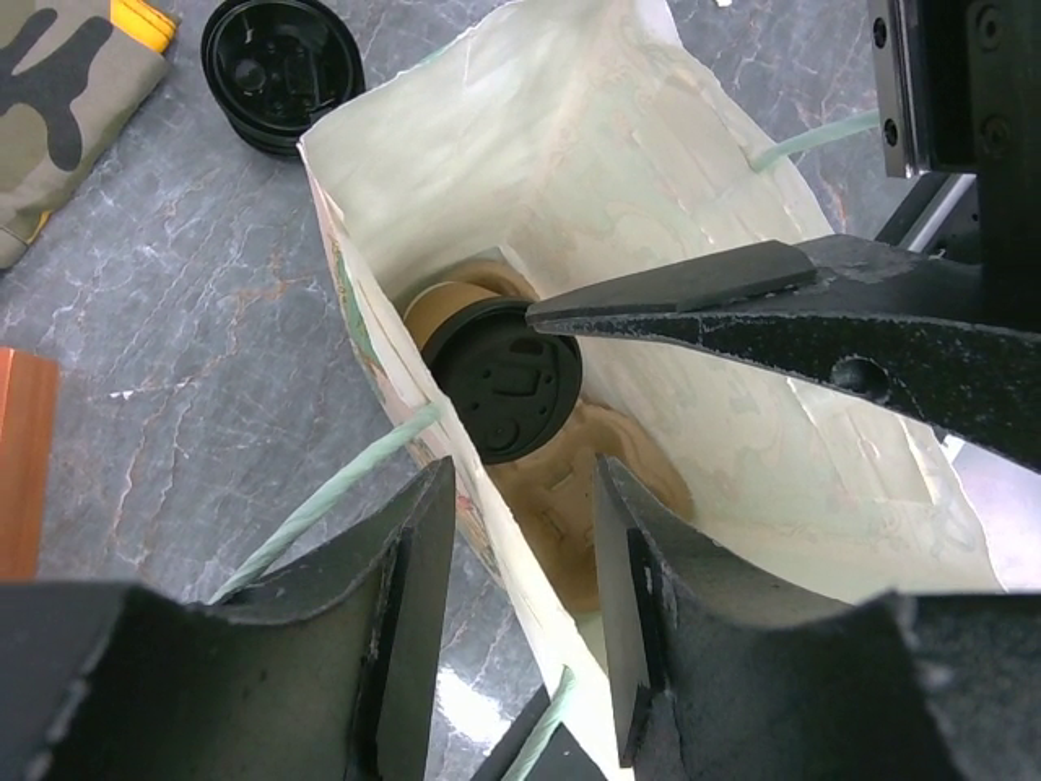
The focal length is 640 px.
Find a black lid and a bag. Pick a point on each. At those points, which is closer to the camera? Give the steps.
Black lid: at (511, 378), depth ≈ 30.0 cm
Bag: at (561, 147), depth ≈ 24.9 cm
Comparison: 24.9 < 30.0
Answer: bag
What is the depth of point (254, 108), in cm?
37.9
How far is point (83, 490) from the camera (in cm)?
37.2
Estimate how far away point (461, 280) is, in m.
0.372
